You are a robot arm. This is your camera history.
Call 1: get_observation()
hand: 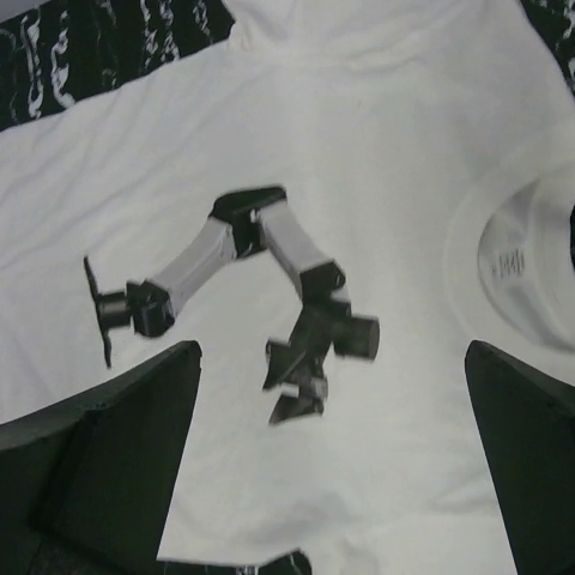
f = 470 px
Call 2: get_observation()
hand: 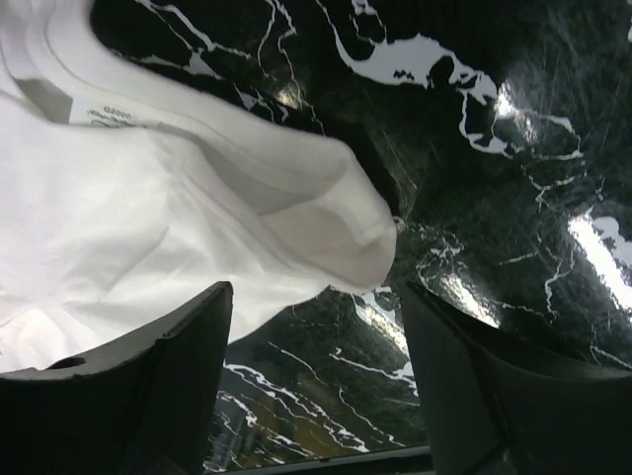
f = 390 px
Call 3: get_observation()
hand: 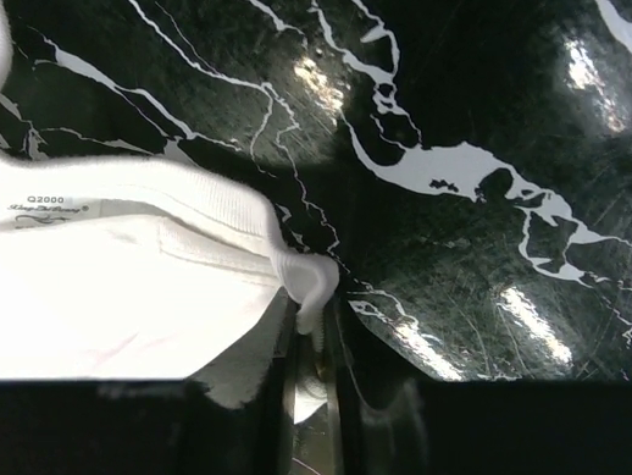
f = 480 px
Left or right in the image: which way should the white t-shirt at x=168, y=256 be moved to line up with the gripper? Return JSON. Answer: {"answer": "right"}
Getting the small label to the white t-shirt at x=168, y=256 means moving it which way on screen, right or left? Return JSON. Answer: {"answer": "right"}
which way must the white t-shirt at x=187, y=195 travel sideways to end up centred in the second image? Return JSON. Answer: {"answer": "right"}
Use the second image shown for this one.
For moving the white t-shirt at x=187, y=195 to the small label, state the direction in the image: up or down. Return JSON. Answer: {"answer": "up"}
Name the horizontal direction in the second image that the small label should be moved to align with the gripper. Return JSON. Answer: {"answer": "right"}
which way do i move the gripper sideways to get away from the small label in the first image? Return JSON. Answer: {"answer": "left"}
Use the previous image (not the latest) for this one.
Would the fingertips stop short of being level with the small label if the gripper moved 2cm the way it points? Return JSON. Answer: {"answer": true}
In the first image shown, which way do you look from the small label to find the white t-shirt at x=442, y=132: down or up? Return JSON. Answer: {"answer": "up"}
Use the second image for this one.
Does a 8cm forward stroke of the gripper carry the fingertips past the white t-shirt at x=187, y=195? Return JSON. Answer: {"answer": true}
